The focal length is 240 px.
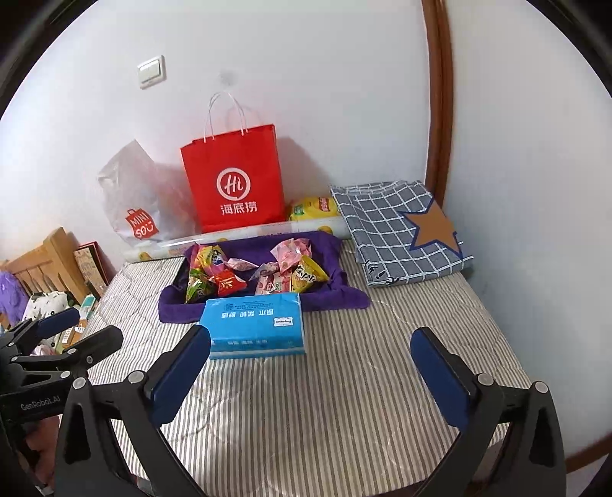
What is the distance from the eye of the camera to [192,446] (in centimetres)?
20.9

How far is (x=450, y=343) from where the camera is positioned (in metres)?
0.320

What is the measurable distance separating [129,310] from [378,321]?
528 mm

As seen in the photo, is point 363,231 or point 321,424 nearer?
point 321,424

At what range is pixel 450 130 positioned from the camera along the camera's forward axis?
514 millimetres

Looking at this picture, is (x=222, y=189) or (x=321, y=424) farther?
(x=222, y=189)

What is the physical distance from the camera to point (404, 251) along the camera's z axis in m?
0.473

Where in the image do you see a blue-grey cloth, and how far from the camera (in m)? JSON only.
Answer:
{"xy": [398, 229], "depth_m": 0.517}

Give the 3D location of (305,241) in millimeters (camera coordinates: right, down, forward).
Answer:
(-11, -39, 506)

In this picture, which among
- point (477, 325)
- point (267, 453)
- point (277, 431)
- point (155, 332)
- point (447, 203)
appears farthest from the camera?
point (447, 203)

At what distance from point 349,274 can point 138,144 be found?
60.9cm

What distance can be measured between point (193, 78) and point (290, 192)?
0.446 m

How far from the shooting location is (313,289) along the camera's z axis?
0.429 metres

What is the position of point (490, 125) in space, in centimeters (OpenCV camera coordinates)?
(42.0, -31.0, 35.9)

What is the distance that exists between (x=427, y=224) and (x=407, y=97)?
14.78 inches

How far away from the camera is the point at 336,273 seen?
41.9cm

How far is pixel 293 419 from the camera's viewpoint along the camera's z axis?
253mm

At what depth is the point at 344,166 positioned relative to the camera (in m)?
0.634
